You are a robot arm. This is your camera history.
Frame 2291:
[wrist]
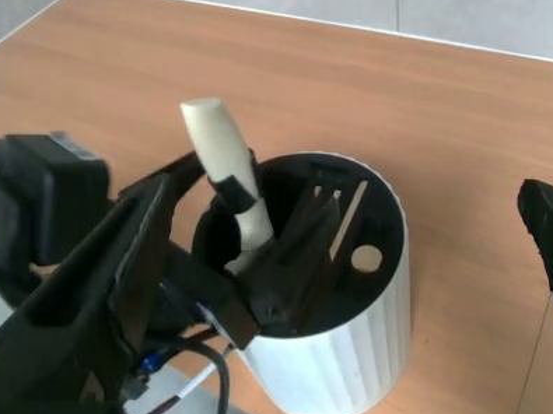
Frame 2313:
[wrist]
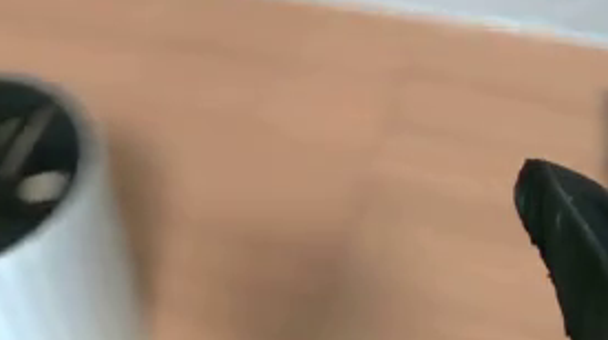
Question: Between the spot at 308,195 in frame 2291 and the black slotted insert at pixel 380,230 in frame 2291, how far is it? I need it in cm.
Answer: about 5.8 centimeters

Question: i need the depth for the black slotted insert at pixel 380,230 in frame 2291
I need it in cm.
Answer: about 30.7 centimeters

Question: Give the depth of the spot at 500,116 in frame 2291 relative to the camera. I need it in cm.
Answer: about 59.6 centimeters

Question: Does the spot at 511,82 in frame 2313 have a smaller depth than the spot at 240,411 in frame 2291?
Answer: no

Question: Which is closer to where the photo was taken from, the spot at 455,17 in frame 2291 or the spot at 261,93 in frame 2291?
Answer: the spot at 455,17 in frame 2291

